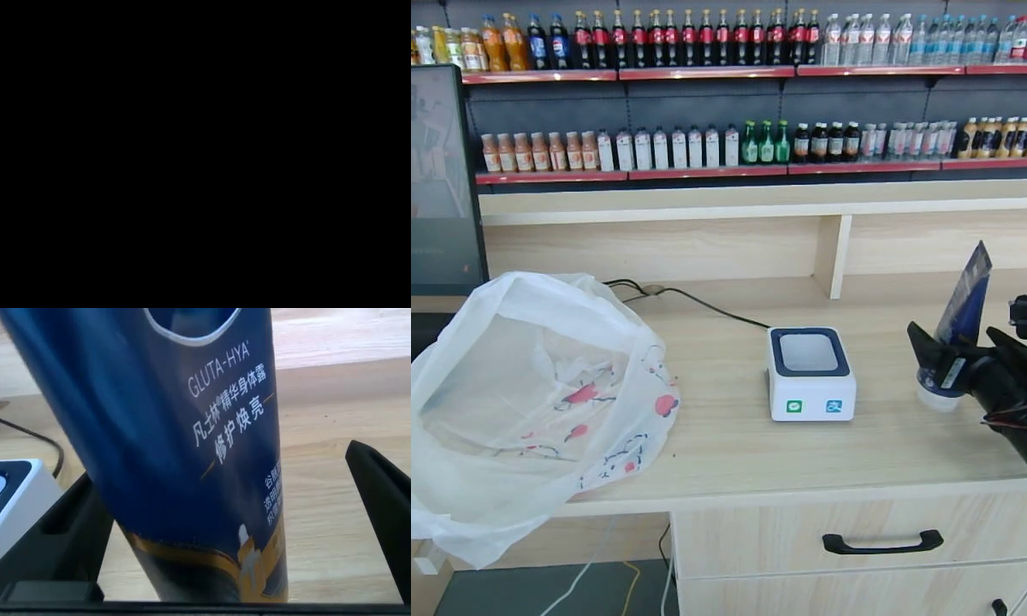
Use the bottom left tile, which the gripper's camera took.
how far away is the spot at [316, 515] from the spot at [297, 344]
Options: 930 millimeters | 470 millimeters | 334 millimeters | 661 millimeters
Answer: 334 millimeters
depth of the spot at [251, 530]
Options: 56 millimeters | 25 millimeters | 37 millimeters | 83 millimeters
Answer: 83 millimeters
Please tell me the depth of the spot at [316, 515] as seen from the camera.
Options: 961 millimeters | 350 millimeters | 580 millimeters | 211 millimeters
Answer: 211 millimeters
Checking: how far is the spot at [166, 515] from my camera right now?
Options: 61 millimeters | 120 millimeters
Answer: 61 millimeters
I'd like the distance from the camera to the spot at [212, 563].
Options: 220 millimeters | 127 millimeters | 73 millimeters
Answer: 73 millimeters
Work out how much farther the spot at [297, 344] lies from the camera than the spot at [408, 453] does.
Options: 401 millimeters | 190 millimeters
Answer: 190 millimeters
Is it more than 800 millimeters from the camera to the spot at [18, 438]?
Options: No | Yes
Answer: No
